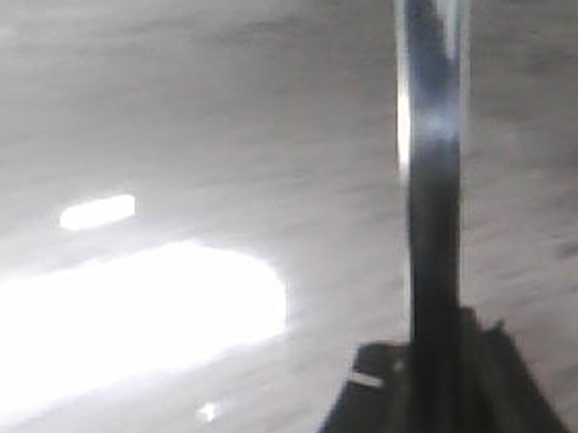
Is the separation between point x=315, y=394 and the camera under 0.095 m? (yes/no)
No
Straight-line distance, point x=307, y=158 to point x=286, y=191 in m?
~0.007 m
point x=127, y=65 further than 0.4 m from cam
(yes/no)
No
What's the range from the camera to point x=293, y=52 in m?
~0.182 m
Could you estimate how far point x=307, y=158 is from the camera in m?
~0.187 m
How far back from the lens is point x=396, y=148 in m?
~0.185 m
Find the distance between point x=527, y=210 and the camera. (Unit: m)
~0.187 m
